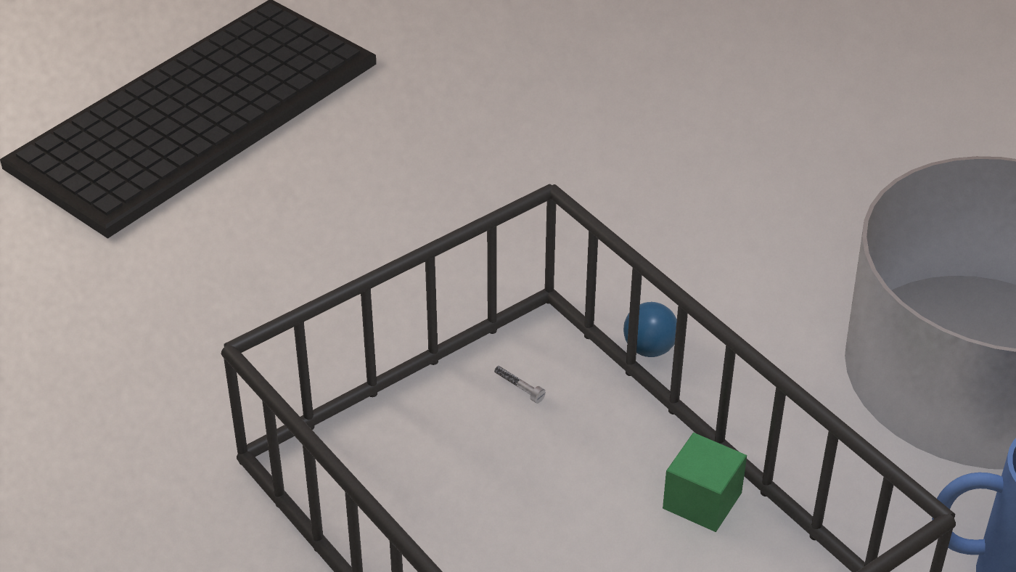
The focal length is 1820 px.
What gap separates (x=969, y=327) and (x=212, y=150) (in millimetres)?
609

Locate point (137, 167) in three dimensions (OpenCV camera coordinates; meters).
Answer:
(-0.295, -0.094, 1.446)

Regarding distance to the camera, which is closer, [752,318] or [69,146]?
[752,318]

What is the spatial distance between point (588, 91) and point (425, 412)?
1.293 feet

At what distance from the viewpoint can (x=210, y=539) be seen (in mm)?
1192

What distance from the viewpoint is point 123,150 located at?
146.1cm

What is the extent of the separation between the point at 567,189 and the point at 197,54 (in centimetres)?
35.2

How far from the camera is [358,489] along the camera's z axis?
3.531 ft

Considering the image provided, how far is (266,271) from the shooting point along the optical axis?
138.2cm

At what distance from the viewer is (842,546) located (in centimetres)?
117.3

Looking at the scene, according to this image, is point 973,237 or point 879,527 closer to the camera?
point 879,527

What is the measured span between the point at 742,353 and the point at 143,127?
577 millimetres

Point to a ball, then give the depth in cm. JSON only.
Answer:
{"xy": [654, 329], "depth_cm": 128.9}

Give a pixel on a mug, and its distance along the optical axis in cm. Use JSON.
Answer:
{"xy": [1001, 521], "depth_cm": 111.8}

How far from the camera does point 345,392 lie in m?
1.29

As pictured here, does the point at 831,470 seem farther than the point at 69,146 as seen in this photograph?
No

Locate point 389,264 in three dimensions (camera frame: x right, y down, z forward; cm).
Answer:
(-8.0, -1.4, 122.1)

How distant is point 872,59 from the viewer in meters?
1.58

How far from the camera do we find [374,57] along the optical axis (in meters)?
1.57
